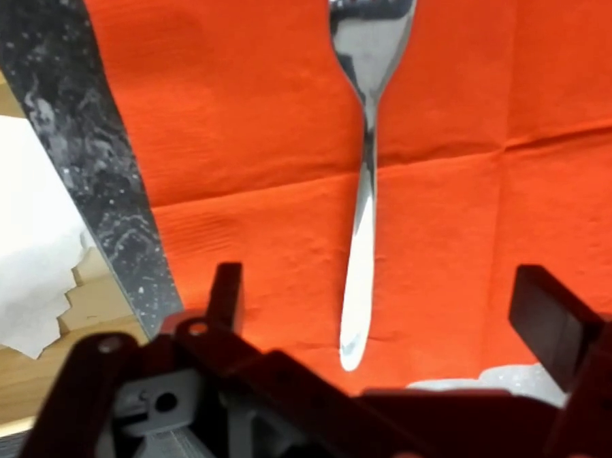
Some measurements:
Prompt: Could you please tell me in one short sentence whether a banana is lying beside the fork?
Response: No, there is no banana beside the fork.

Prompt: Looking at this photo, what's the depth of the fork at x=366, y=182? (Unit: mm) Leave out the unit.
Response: 180

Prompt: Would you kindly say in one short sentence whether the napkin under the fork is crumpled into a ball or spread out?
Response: The napkin is spread out, with creases in it.

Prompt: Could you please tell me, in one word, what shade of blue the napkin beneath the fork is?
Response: Orange

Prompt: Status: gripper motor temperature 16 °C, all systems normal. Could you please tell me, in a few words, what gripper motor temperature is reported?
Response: 16 °C

